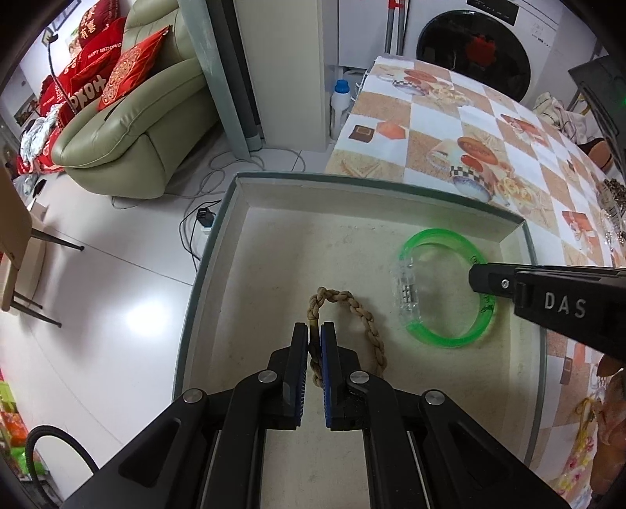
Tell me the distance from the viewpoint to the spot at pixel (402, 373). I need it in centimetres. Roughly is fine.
about 12 cm
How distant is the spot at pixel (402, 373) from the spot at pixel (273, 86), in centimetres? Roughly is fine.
about 91 cm
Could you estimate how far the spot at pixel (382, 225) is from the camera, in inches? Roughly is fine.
about 6 in
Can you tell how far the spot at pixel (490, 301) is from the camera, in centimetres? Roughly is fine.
about 13 cm
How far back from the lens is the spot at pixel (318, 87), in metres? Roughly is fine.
about 0.65 m
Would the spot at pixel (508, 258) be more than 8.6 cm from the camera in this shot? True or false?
true
